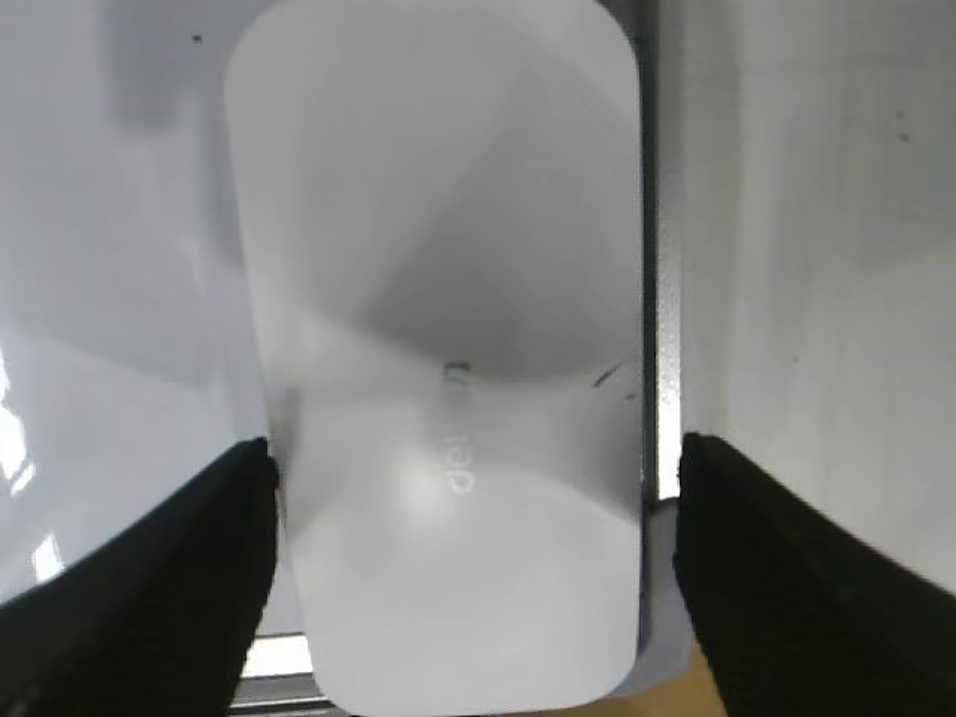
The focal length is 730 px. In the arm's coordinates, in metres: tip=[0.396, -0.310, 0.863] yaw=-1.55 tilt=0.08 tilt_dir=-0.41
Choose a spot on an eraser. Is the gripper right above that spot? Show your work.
Eraser: at (441, 342)
Spot straight below the gripper: (474, 485)
Offset right in the picture: about -0.005 m
Offset up in the picture: about 0.025 m
Picture right, in the arm's axes = (cos(yaw), sin(yaw)) = (cos(-1.55), sin(-1.55)) = (0.021, -1.000)
Picture up, in the arm's axes = (-sin(yaw), cos(yaw)) = (1.000, 0.021)
Move = offset right * picture right + offset up * picture up = -0.005 * (0.021, -1.000) + 0.025 * (1.000, 0.021) = (0.025, 0.006) m
Target = tip + move = (0.396, -0.310) + (0.025, 0.006) = (0.421, -0.304) m
Length of the move = sqrt(0.025^2 + 0.006^2) = 0.026 m
Lined up (within 0.02 m)? 0.026 >= 0.02, so no
